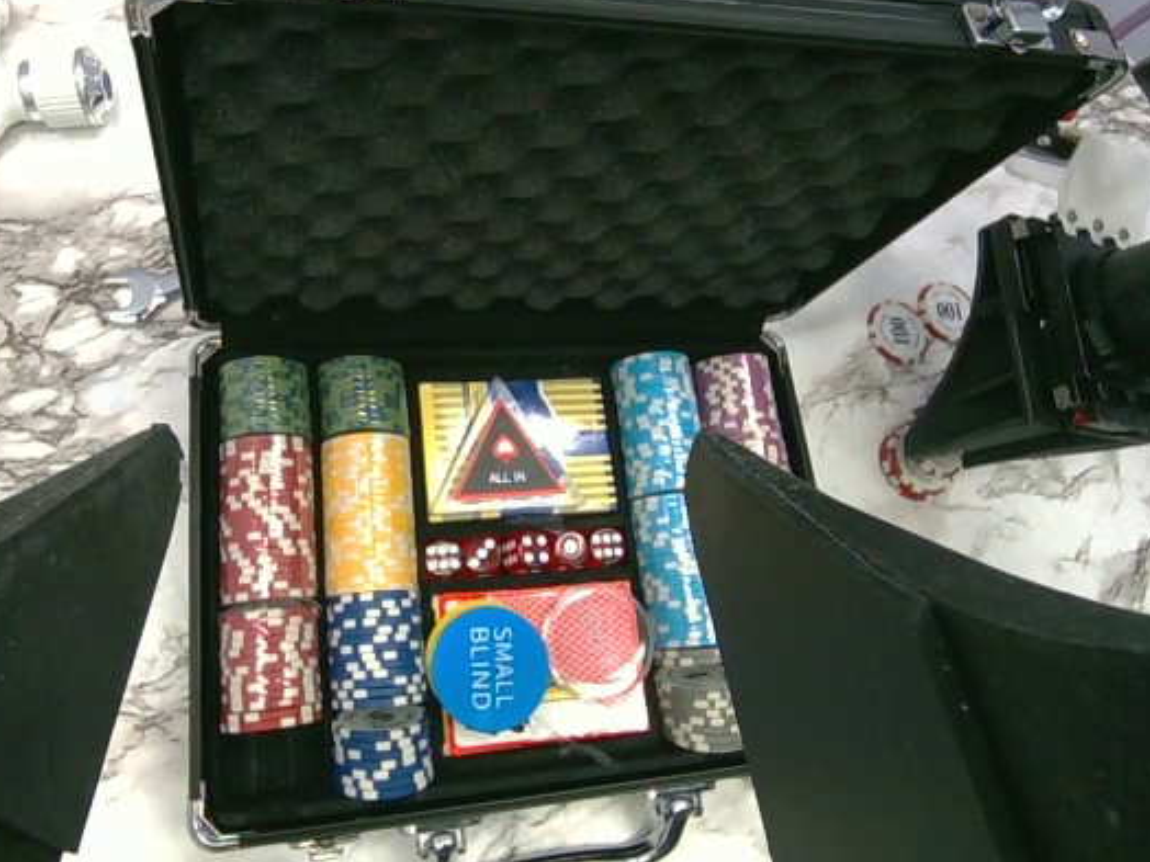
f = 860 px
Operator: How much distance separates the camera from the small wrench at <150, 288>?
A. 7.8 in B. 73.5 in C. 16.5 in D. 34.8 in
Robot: C
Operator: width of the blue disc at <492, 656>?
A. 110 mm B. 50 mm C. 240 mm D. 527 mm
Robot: B
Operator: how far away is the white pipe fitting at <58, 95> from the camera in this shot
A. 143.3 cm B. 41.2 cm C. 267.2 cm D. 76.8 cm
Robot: B
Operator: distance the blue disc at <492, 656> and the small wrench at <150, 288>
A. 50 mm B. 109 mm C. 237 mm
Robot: C
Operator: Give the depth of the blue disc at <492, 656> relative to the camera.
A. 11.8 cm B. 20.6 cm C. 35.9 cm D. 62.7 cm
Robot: C
